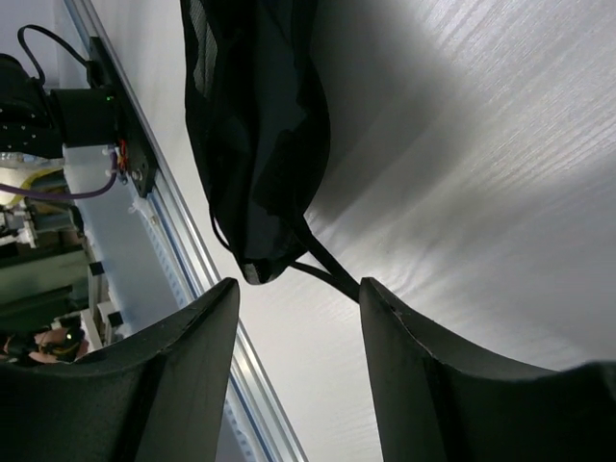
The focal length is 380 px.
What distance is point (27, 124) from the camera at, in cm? I'd estimate 35 centimetres.
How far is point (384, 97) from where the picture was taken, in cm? It's 16 centimetres away.
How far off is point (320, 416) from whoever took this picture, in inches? About 10 inches from the camera.
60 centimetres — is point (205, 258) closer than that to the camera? yes
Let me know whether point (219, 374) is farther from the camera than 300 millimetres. no
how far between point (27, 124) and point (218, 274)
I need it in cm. Just about 23 centimetres.
